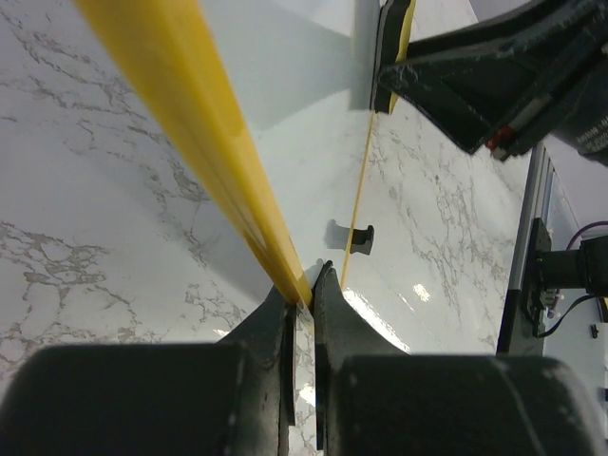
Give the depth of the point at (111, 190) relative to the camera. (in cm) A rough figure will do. 19 cm
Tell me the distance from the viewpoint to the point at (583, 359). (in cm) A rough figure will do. 76 cm
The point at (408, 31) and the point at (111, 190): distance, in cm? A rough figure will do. 22 cm
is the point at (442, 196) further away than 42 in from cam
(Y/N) N
